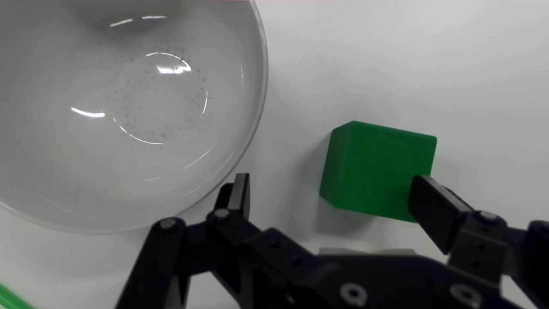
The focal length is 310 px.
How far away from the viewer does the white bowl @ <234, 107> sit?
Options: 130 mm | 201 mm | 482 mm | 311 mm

201 mm

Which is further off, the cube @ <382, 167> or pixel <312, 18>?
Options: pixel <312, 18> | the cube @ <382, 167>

pixel <312, 18>

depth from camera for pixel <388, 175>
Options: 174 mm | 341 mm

174 mm

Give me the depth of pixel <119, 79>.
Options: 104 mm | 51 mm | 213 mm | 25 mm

213 mm

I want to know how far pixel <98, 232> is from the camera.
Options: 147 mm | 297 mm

147 mm

